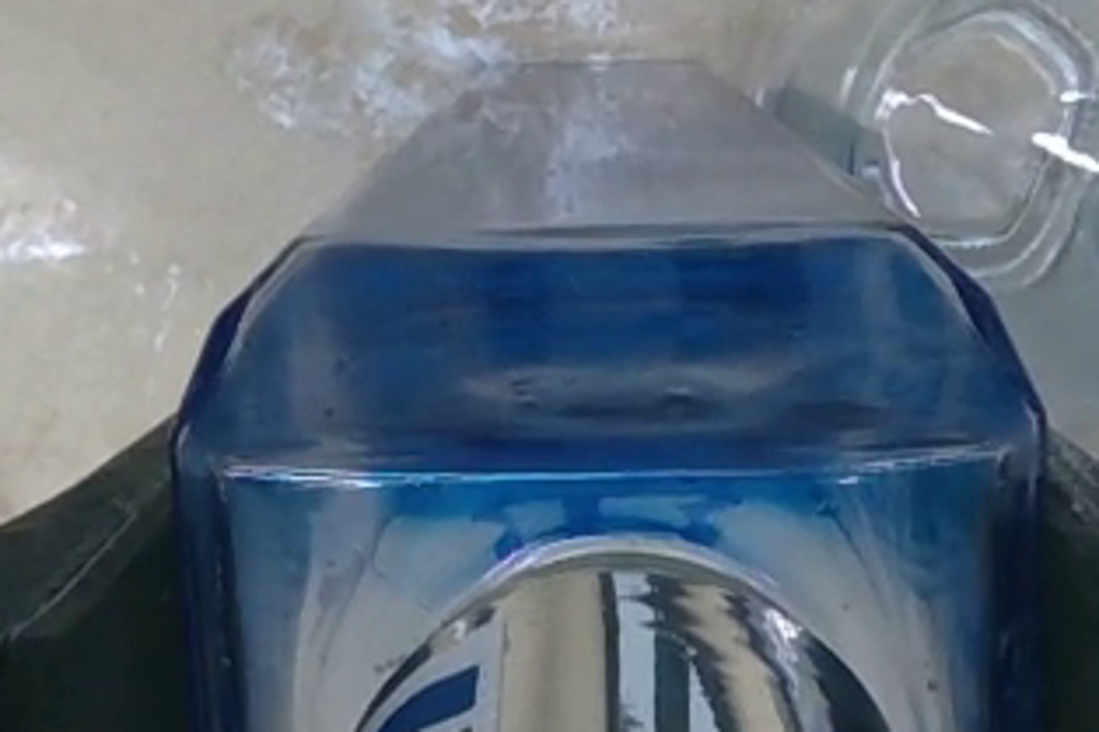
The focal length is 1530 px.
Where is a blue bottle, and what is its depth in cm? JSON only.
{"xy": [617, 422], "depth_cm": 11.7}
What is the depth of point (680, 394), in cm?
12.0
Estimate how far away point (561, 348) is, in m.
0.127
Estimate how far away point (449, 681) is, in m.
0.104
